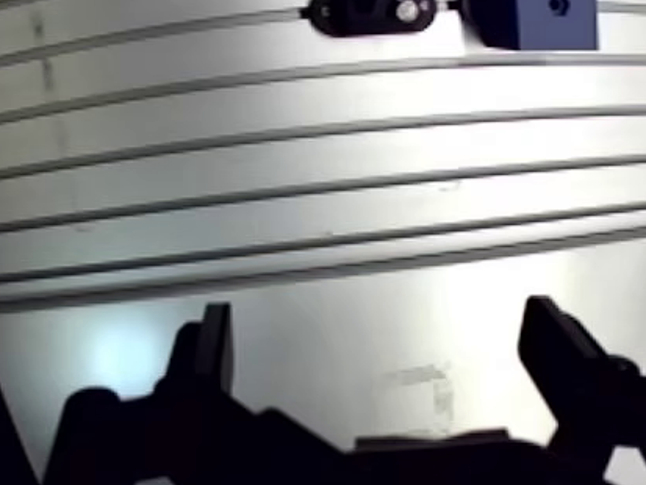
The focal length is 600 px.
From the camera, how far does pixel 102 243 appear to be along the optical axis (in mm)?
511

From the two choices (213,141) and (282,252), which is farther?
(282,252)

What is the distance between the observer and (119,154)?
0.490 m

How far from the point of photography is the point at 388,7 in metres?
0.452

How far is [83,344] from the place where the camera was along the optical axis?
0.528 meters

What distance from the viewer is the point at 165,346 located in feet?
1.766

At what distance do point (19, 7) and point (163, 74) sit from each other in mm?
141

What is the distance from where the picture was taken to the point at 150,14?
1.472 feet

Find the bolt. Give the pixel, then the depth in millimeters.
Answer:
[405, 11], 428 millimeters

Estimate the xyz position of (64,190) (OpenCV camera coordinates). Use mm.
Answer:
(-225, -46, 490)

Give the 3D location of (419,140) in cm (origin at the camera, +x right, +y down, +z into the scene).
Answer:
(8.5, -8.9, 51.3)

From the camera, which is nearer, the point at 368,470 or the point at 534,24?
the point at 368,470

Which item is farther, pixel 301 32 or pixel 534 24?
pixel 301 32

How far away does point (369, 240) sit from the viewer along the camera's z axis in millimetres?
542

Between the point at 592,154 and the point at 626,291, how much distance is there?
0.523 feet

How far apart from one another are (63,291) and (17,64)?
0.698 ft

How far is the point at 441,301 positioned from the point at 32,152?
1.306 ft

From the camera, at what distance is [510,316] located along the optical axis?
57.8 centimetres
